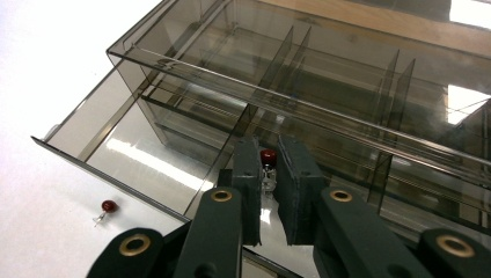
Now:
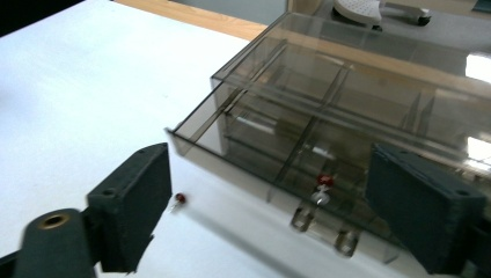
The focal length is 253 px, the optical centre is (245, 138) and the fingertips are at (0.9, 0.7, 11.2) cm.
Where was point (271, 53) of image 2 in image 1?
[209, 10]
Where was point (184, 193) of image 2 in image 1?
[113, 200]
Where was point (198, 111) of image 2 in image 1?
[86, 107]
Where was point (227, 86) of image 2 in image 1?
[135, 64]
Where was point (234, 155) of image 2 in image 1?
[177, 146]
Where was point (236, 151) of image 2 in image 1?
[177, 141]
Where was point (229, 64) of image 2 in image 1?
[132, 32]
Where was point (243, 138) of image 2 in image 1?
[181, 127]
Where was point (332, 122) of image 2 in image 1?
[272, 110]
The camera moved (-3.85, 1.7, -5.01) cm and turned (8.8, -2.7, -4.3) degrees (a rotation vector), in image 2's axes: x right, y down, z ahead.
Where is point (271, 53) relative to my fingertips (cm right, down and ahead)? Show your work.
Same point in image 1: (209, 10)
Lens distortion: small
Corrected for the turn = (209, 10) rotated by (-8.8, 2.7, 4.3) degrees = (231, 54)
Disparity in x = 231 − 271 = -40 px
Pixels from centre = 231 − 245 = -14 px
Depth = (focal length × move right − pixels from centre × move ahead) / disparity = (253 × (-3.85) − (-14) × (-5.01)) / (-40) = (-974.05 − 70.14) / (-40) = -1044.19 / (-40) = 26.1 cm
Right of the camera = (x − centre x) × depth / focal length = (271 − 245) × 26.1 / 253 = 2.7 cm
Down from the camera = (y − centre y) × depth / focal length = (53 − 138) × 26.1 / 253 = -8.8 cm
Offset = (right, down, depth) − fingertips = (2.7, -8.8, 26.1) − (0.9, 0.7, 11.2) = (1.8, -9.5, 14.9) cm
Is that point where the fingertips would close? no
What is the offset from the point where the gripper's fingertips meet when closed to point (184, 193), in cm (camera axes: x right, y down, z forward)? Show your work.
Same point in image 1: (113, 200)
Lens distortion: small
Corrected for the turn = (113, 200) rotated by (-8.8, 2.7, 4.3) degrees = (116, 231)
Disparity in x = 116 − 184 = -68 px
Pixels from centre = 116 − 245 = -129 px
Depth = (focal length × move right − pixels from centre × move ahead) / disparity = (253 × (-3.85) − (-129) × (-5.01)) / (-68) = (-974.05 − 646.29) / (-68) = -1620.34 / (-68) = 23.8 cm
Right of the camera = (x − centre x) × depth / focal length = (184 − 245) × 23.8 / 253 = -5.7 cm
Down from the camera = (y − centre y) × depth / focal length = (193 − 138) × 23.8 / 253 = 5.2 cm
Offset = (right, down, depth) − fingertips = (-5.7, 5.2, 23.8) − (0.9, 0.7, 11.2) = (-6.6, 4.5, 12.6) cm
Is that point where the fingertips would close? no
